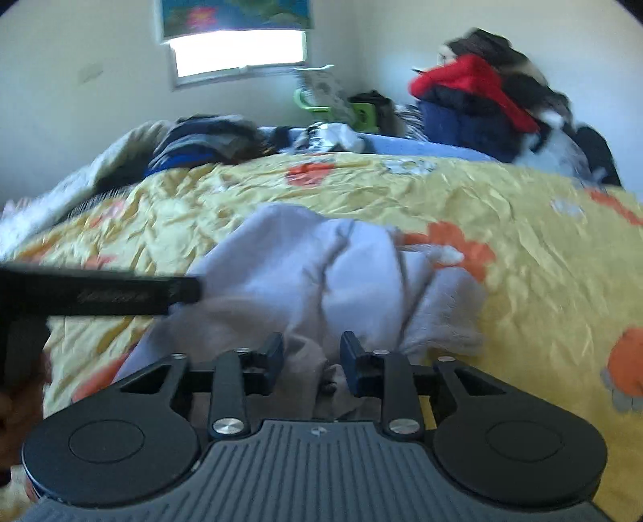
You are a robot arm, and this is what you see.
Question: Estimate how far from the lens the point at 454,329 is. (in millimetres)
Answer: 150

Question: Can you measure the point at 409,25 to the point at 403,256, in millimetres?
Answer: 2500

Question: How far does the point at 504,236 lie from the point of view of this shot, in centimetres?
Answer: 27.3

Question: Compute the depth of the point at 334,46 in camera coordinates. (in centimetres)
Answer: 208.0

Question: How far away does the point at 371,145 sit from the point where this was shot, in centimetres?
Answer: 74.3

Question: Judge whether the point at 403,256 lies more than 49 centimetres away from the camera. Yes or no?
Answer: no

